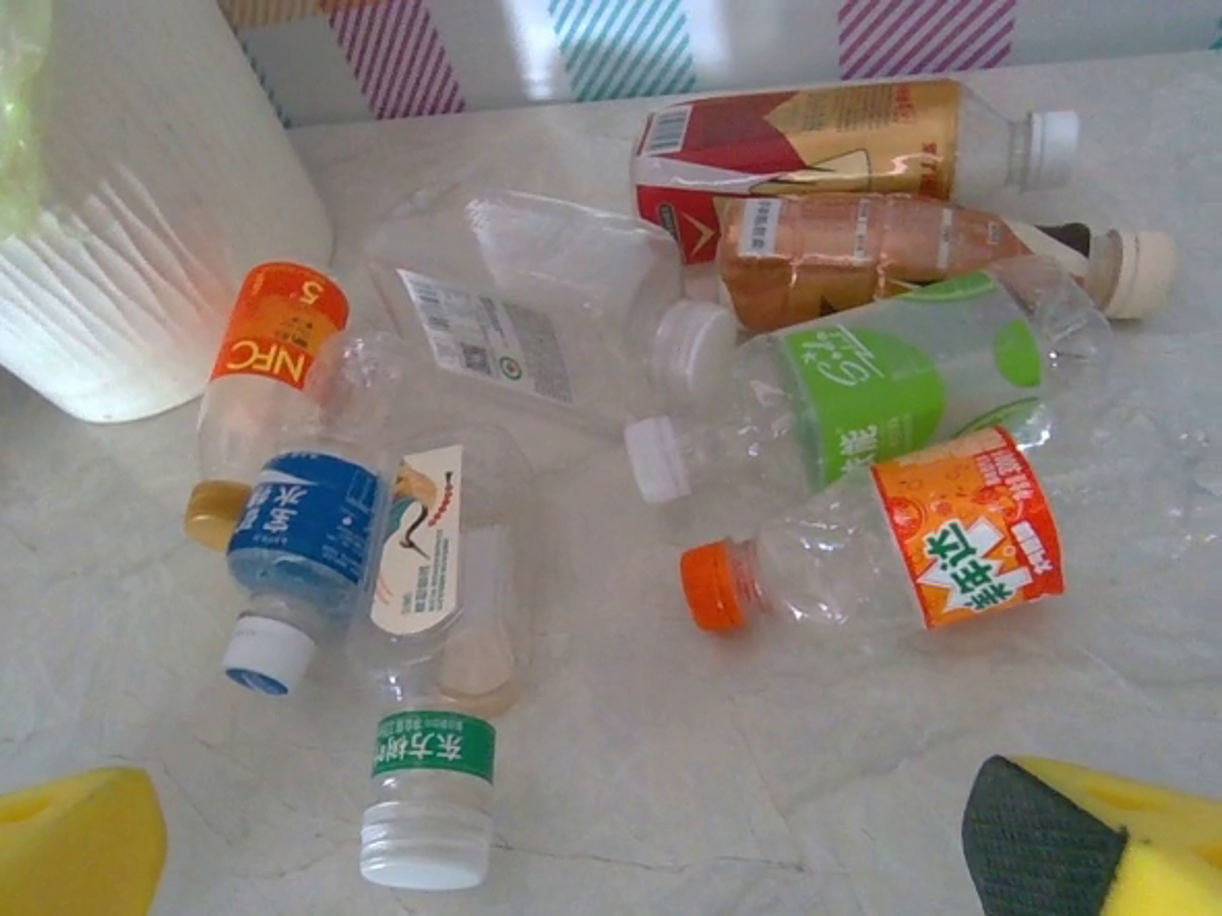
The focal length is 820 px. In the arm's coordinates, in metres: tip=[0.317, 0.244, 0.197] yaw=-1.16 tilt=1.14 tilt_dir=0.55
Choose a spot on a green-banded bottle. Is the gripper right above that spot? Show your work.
Green-banded bottle: pixel (426, 797)
Going straight down, the gripper lands: below the picture
Error right in the picture ≈ -0.086 m
Error up in the picture ≈ 0.052 m
Picture right, in the arm's axes = (cos(yaw), sin(yaw)) = (cos(-1.16), sin(-1.16)) = (0.399, -0.917)
Picture up, in the arm's axes = (-sin(yaw), cos(yaw)) = (0.917, 0.399)
Move = error right × picture right + error up × picture up = -0.086 × (0.399, -0.917) + 0.052 × (0.917, 0.399) = (0.013, 0.100) m
Goal = tip + move = (0.317, 0.244) + (0.013, 0.100) = (0.330, 0.344) m
Distance to move = √(0.013² + 0.100²) = 0.101 m
Lined up (within 0.02 m)? 0.101 ≥ 0.02, so no
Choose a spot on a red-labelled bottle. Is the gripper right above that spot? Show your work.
Red-labelled bottle: pixel (830, 141)
Going straight down, the gripper lands: below the picture
Error right in the picture ≈ 0.086 m
Error up in the picture ≈ 0.301 m
Picture right, in the arm's axes = (cos(yaw), sin(yaw)) = (cos(-1.16), sin(-1.16)) = (0.399, -0.917)
Picture up, in the arm's axes = (-sin(yaw), cos(yaw)) = (0.917, 0.399)
Move = error right × picture right + error up × picture up = 0.086 × (0.399, -0.917) + 0.301 × (0.917, 0.399) = (0.310, 0.041) m
Goal = tip + move = (0.317, 0.244) + (0.310, 0.041) = (0.627, 0.285) m
Distance to move = √(0.310² + 0.041²) = 0.313 m
Lined up (within 0.02 m)? 0.313 ≥ 0.02, so no
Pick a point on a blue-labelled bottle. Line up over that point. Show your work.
Blue-labelled bottle: pixel (302, 534)
Going straight down, the gripper lands: below the picture
Error right in the picture ≈ -0.140 m
Error up in the picture ≈ 0.150 m
Picture right, in the arm's axes = (cos(yaw), sin(yaw)) = (cos(-1.16), sin(-1.16)) = (0.399, -0.917)
Picture up, in the arm's axes = (-sin(yaw), cos(yaw)) = (0.917, 0.399)
Move = error right × picture right + error up × picture up = -0.140 × (0.399, -0.917) + 0.150 × (0.917, 0.399) = (0.082, 0.188) m
Goal = tip + move = (0.317, 0.244) + (0.082, 0.188) = (0.399, 0.432) m
Distance to move = √(0.082² + 0.188²) = 0.205 m
Lined up to begin with (within 0.02 m)? 0.205 ≥ 0.02, so no
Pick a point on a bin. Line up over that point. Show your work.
Bin: pixel (106, 207)
Going straight down, the gripper lands: below the picture
Error right in the picture ≈ -0.244 m
Error up in the picture ≈ 0.321 m
Picture right, in the arm's axes = (cos(yaw), sin(yaw)) = (cos(-1.16), sin(-1.16)) = (0.399, -0.917)
Picture up, in the arm's axes = (-sin(yaw), cos(yaw)) = (0.917, 0.399)
Move = error right × picture right + error up × picture up = -0.244 × (0.399, -0.917) + 0.321 × (0.917, 0.399) = (0.197, 0.352) m
Goal = tip + move = (0.317, 0.244) + (0.197, 0.352) = (0.514, 0.596) m
Distance to move = √(0.197² + 0.352²) = 0.403 m
Lined up to begin with (within 0.02 m)? 0.403 ≥ 0.02, so no
